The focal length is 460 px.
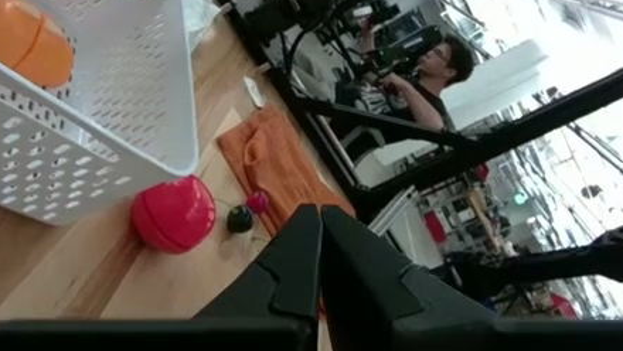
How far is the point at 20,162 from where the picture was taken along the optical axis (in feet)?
0.604

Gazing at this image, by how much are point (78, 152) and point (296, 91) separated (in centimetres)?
60.7

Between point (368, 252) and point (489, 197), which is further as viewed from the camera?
point (489, 197)

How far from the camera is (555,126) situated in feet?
2.395

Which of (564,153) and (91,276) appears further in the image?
(564,153)

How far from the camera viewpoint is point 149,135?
0.842ft

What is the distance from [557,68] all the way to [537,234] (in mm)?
1394

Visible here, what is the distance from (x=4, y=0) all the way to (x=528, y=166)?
14.347 ft

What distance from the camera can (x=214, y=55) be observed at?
1.894ft

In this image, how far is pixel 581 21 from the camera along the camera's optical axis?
3.628m

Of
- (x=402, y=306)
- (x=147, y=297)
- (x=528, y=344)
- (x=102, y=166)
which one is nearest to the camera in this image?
(x=528, y=344)

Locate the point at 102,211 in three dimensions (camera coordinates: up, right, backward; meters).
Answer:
(-0.022, -0.129, -0.277)

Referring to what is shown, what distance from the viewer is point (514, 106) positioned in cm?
357.5

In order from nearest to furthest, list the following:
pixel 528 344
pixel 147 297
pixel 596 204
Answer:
pixel 528 344
pixel 147 297
pixel 596 204

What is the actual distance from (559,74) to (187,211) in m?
3.875

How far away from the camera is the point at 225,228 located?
40.4cm

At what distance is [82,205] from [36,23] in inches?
4.39

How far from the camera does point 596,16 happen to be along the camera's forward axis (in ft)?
11.481

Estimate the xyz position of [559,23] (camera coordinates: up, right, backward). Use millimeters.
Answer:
(1221, 1985, -3701)

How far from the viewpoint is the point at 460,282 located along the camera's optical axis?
85.8cm

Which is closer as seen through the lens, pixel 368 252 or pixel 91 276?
pixel 368 252

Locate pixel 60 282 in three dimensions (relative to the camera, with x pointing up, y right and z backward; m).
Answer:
(-0.055, -0.129, -0.230)

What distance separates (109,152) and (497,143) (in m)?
0.695
